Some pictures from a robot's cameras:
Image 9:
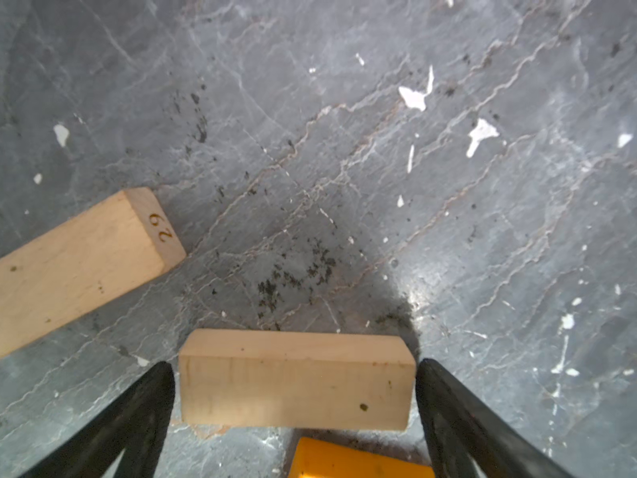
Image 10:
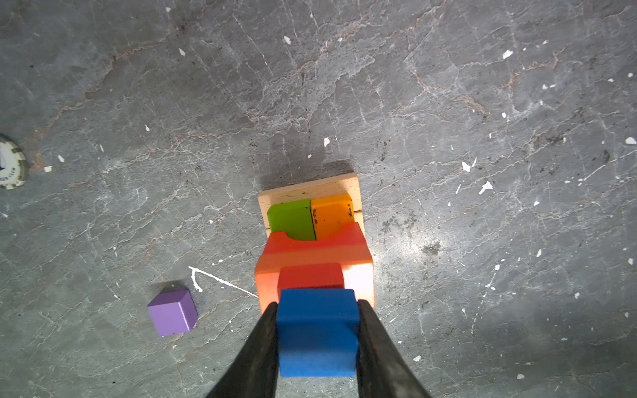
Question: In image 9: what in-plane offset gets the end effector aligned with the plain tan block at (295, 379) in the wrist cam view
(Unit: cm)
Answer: For a straight-on approach to the plain tan block at (295, 379), shift the end effector 0.1 centimetres to the right and 0.8 centimetres up.

